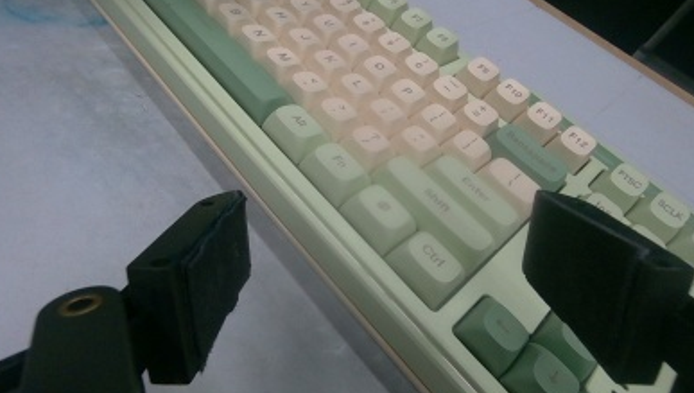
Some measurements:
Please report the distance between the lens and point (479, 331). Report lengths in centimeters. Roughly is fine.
11 centimeters.

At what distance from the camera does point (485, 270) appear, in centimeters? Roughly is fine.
13 centimeters.

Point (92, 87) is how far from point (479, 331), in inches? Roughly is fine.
7 inches.

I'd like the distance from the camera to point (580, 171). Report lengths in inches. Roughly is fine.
7 inches.

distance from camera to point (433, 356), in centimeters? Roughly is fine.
11 centimeters.

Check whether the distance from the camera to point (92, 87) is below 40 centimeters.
Yes.

